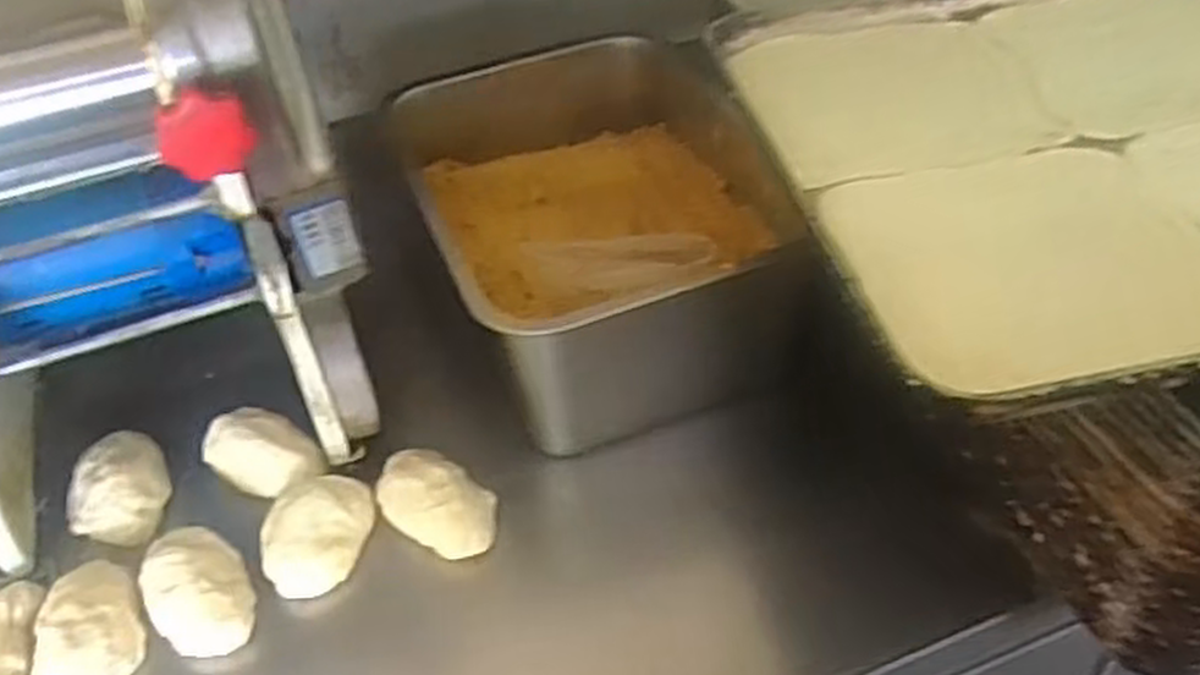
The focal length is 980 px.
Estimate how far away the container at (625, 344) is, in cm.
77.1
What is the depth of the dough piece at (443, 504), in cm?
66.5
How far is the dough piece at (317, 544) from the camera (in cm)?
65.3
